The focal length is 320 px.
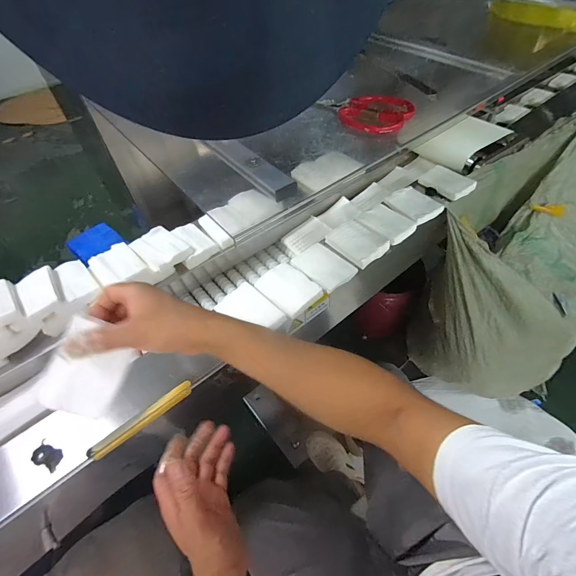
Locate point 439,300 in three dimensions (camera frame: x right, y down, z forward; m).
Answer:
(0.464, 0.039, 0.974)

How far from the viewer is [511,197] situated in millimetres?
949

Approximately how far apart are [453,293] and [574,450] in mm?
840

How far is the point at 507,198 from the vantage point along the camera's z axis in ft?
3.066

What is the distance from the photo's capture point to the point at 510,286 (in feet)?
2.584

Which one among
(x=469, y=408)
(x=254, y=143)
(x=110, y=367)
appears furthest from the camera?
(x=469, y=408)

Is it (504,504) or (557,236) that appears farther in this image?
(557,236)

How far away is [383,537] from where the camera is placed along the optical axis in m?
0.525

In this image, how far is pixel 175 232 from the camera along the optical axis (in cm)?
62.8

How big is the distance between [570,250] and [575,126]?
1.170ft

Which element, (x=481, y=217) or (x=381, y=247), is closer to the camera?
(x=381, y=247)

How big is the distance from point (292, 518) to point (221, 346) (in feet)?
1.489

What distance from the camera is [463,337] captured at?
3.045 ft

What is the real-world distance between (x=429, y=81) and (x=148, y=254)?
806 millimetres

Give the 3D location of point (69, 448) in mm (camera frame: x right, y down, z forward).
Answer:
(-432, 318, 629)

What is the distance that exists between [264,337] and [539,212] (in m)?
1.042

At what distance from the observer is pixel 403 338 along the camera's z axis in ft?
4.400

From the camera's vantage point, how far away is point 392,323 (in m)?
1.352

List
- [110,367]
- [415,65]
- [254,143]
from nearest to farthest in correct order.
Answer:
[110,367] < [254,143] < [415,65]

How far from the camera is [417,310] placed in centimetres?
129.0

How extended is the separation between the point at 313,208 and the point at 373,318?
2.572 feet

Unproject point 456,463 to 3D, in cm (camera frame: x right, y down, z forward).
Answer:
(14.1, 14.7, 26.6)

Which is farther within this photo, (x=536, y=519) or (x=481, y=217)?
(x=481, y=217)
